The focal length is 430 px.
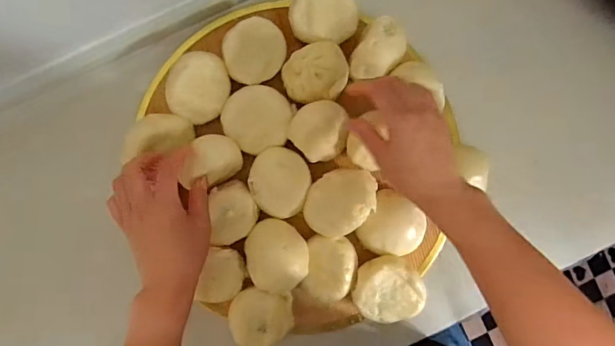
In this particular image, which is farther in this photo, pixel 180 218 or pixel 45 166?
pixel 45 166

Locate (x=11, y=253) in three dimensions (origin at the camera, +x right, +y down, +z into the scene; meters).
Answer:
(-0.390, 0.107, 0.564)

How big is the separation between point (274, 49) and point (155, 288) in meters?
0.284

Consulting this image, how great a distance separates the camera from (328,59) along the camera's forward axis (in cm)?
47.1

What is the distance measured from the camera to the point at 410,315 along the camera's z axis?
0.501 m

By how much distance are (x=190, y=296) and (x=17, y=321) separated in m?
0.340

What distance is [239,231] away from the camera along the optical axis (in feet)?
1.610

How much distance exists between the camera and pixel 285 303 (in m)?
0.494

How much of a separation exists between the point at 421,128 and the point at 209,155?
8.70 inches

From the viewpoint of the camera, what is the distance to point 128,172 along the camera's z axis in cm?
41.0

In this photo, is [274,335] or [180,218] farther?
[274,335]

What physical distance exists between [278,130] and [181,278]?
0.195 metres

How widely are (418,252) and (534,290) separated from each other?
8.72 inches

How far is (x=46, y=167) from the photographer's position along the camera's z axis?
571 mm

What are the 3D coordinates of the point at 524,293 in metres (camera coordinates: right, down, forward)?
(0.171, 0.095, 0.337)

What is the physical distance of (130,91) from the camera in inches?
21.59

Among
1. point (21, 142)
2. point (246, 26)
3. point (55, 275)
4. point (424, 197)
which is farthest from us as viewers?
point (55, 275)

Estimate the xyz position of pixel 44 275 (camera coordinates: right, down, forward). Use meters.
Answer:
(-0.363, 0.142, 0.591)

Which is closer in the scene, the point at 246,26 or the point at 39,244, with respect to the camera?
the point at 246,26

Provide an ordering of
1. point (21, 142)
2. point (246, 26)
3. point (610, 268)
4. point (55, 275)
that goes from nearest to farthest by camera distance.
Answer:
point (246, 26) < point (21, 142) < point (55, 275) < point (610, 268)

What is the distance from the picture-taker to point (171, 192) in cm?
41.4

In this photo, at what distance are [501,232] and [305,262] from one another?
0.702 ft

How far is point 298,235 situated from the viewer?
50.9cm
